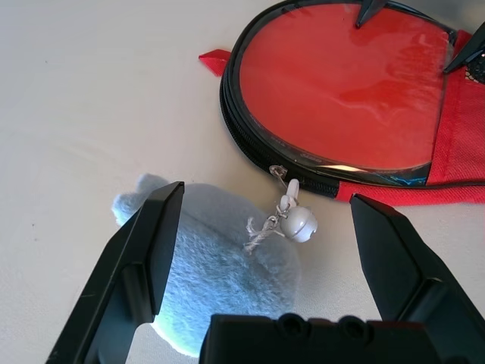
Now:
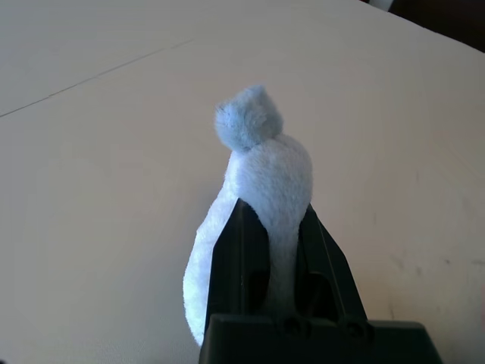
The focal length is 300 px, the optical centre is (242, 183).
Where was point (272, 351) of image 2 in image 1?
on the gripper
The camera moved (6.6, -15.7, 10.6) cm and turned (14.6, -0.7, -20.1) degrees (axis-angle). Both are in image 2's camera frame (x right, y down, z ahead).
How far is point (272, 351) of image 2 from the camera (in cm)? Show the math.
In image 1: it moves with the camera, so can't triangulate
Estimated depth ≈ 5.5 cm
